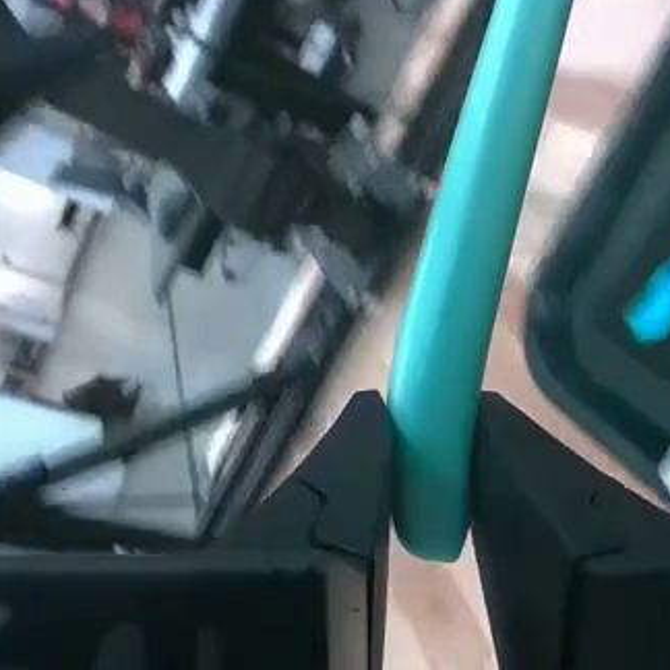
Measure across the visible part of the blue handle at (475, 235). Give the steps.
Physical size ~ 1.2 cm
Edge pixels: (428, 226), (511, 243)
Apparent size = sqrt((511 - 428)**2 + (243 - 226)**2) = 85 px
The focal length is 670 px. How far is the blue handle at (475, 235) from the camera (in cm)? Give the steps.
Depth = focal length * physical size / apparent size = 670 * 1.2 / 85 = 9.5 cm
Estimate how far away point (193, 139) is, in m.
0.50
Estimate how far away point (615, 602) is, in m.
0.05
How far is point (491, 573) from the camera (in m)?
0.09
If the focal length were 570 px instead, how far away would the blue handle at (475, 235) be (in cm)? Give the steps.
Depth = focal length * physical size / apparent size = 570 * 1.2 / 85 = 8.0 cm
